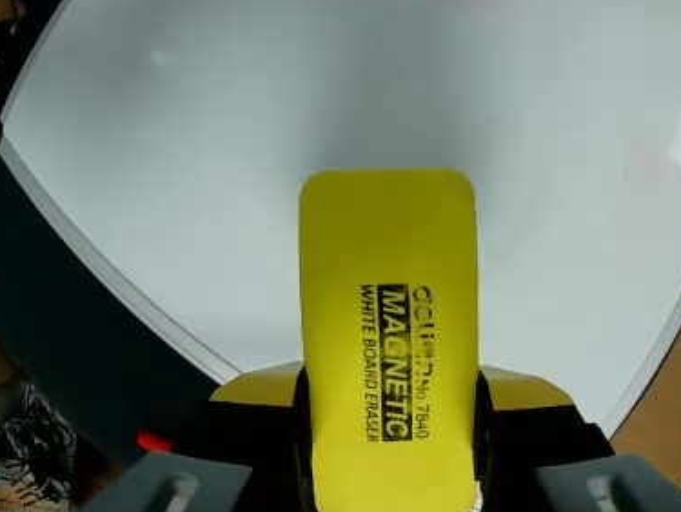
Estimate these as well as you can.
Taking the eraser at column 387, row 342 as the closer one, how much farther is the spot at pixel column 269, row 28 (millimetres)? Answer in a sentence.
Answer: My estimate is 119mm.
Taking the spot at pixel column 336, row 313 as the closer one, how much farther is the spot at pixel column 607, row 391 (millimetres)? Answer in a sentence.
Answer: My estimate is 116mm.
Taking the spot at pixel column 471, row 351 as the closer one, how much farther is the spot at pixel column 651, row 345 (millimetres)? Answer in a sentence.
Answer: My estimate is 112mm.
How much is the distance from the spot at pixel column 269, row 28 to the eraser at column 387, row 342 (millimetres)? Tell me briefly.
Answer: Roughly 212mm.
Need depth of the spot at pixel column 394, row 204 from the camera. Answer in millimetres. Tell me briefly.
Answer: About 99mm.
What's the camera depth reading for the spot at pixel column 355, row 184 (millimetres)? Tell me briefly.
Answer: Close to 101mm.
Any idea how far the spot at pixel column 651, row 345 is from the spot at pixel column 336, row 313 (millimetres)? Answer in a sentence.
Answer: The distance is about 252mm.
